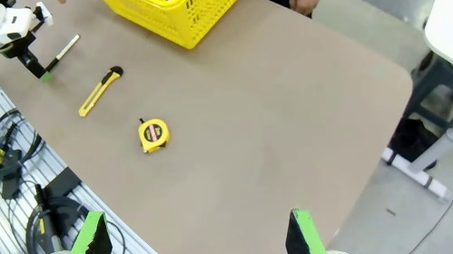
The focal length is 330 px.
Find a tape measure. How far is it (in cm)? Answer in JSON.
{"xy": [153, 131], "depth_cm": 64.8}
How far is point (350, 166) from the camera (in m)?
0.556
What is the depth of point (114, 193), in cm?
63.1
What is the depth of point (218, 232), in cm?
55.9
